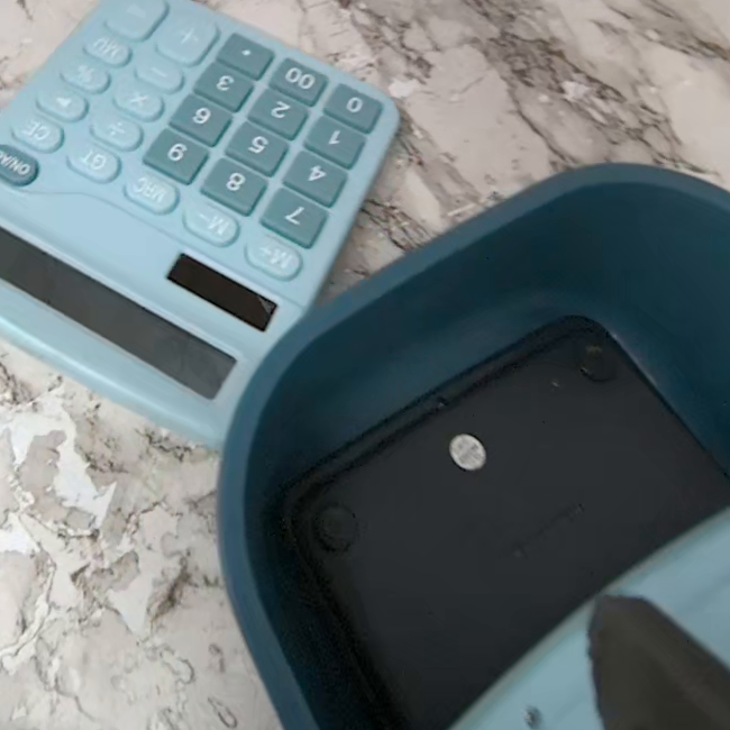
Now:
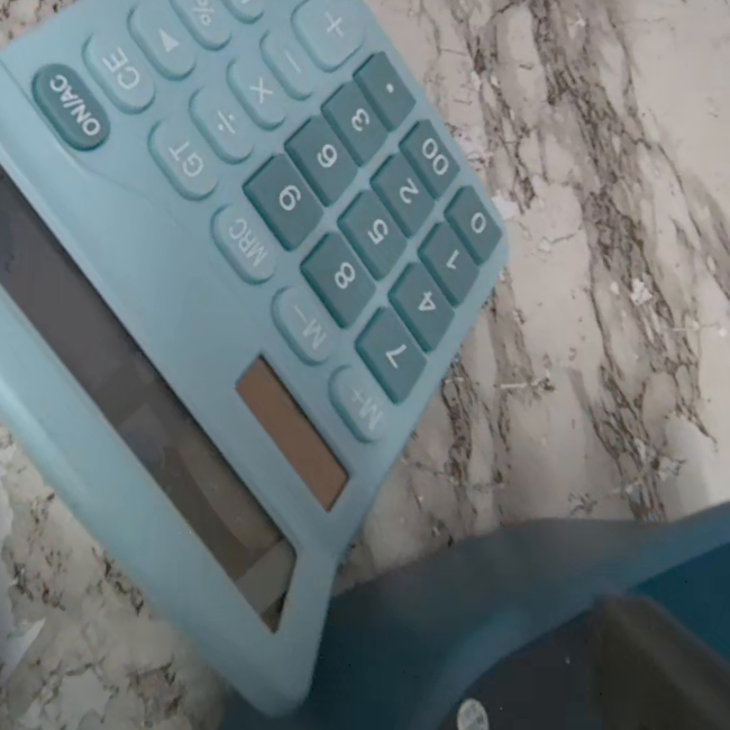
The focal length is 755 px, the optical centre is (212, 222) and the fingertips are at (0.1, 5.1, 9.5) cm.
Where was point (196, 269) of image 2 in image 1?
[119, 221]
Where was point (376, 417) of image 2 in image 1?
[287, 259]
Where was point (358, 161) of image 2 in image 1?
[231, 108]
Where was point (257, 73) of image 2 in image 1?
[134, 90]
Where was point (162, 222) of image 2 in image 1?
[88, 203]
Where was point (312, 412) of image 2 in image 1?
[234, 275]
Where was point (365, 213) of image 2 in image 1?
[245, 138]
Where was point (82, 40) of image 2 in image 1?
[8, 126]
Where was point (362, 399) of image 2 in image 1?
[271, 252]
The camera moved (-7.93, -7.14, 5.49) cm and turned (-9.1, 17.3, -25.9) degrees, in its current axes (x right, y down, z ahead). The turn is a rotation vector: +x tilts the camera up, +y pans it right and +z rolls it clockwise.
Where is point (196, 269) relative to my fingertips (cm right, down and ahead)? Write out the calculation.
In image 1: (119, 221)
Lens distortion: small
Corrected for the turn = (119, 221) rotated by (9.1, -17.3, 25.9) degrees = (-85, -2)
Shift in x = -85 − 196 = -281 px
Pixels from centre = -85 − 212 = -297 px
Depth = (focal length × move right − pixels from centre × move ahead) ÷ shift = (755 × (-7.93) − (-297) × 5.49) ÷ (-281) = (-5987.15 − (-1630.53)) ÷ (-281) = -4356.62 ÷ (-281) = 15.5 cm
Right of the camera = (x − centre x) × depth ÷ focal length = (196 − 212) × 15.5 ÷ 755 = -0.3 cm
Down from the camera = (y − centre y) × depth ÷ focal length = (269 − 222) × 15.5 ÷ 755 = 1.0 cm
From the fingertips = (right, down, depth) − fingertips = (-0.3, 1.0, 15.5) − (0.1, 5.1, 9.5) = (-0.4, -4.1, 6.0) cm
Would closing now pinch that exact spot? no
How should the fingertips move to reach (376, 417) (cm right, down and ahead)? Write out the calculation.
In image 1: (287, 259)
Lens distortion: small
Corrected for the turn = (287, 259) rotated by (9.1, -17.3, 25.9) degrees = (67, 119)
Shift in x = 67 − 376 = -309 px
Pixels from centre = 67 − 212 = -145 px
Depth = (focal length × move right − pixels from centre × move ahead) ÷ shift = (755 × (-7.93) − (-145) × 5.49) ÷ (-309) = (-5987.15 − (-796.05)) ÷ (-309) = -5191.1 ÷ (-309) = 16.8 cm
Right of the camera ≈ 3.6 cm
Down from the camera ≈ 4.1 cm
From the fingertips = (right, down, depth) − fingertips = (3.6, 4.1, 16.8) − (0.1, 5.1, 9.5) = (3.5, -1.0, 7.3) cm
Would closing now pinch that exact spot? no
